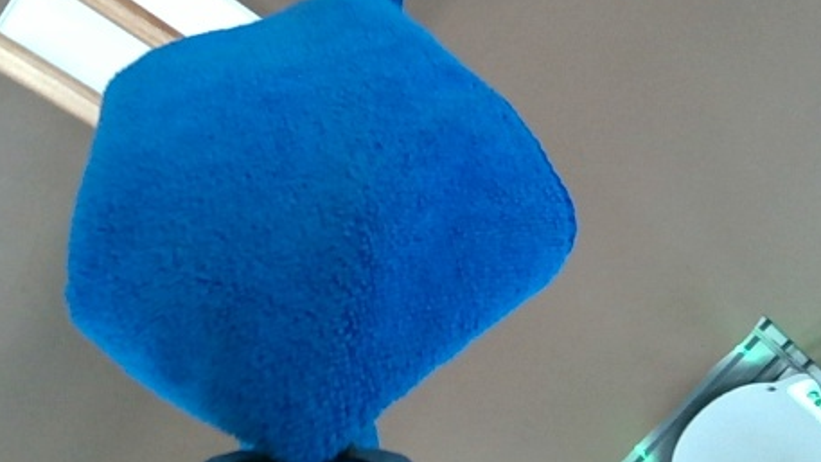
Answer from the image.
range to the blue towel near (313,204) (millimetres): 145
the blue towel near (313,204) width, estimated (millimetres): 106
